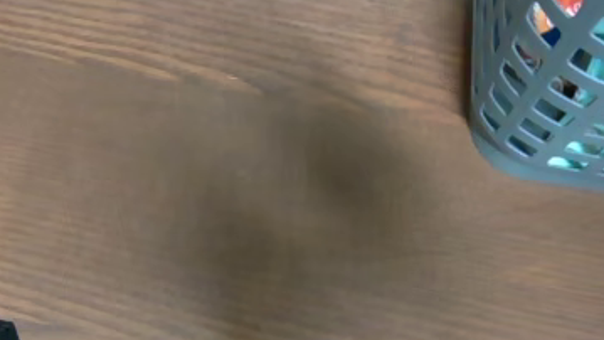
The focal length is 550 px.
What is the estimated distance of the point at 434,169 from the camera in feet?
1.25

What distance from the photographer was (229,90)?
15.60 inches

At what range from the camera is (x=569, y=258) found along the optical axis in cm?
35.8

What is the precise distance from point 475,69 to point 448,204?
0.299ft

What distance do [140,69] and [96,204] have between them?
108 millimetres

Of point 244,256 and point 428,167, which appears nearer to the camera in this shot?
point 244,256

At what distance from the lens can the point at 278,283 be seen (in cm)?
33.8

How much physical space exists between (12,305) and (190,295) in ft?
0.35

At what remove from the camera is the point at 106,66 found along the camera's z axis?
398 mm

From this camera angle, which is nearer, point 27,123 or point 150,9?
point 27,123

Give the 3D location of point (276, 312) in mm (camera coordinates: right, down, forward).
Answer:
(-16, 86, 331)

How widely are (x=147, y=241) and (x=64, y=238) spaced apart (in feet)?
0.17

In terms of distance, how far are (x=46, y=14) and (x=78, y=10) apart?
0.080ft

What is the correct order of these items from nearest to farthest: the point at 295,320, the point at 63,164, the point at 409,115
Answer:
the point at 295,320, the point at 63,164, the point at 409,115

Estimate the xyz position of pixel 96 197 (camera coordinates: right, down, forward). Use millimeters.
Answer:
(-135, 18, 354)

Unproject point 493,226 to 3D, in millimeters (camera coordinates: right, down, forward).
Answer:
(126, 37, 364)

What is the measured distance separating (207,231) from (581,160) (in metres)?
0.23

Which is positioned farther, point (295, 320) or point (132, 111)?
point (132, 111)

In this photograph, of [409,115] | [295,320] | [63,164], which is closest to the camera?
[295,320]

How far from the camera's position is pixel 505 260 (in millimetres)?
355

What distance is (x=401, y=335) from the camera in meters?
0.33

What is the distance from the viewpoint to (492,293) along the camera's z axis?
344 millimetres

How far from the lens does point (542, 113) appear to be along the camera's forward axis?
30.4 centimetres
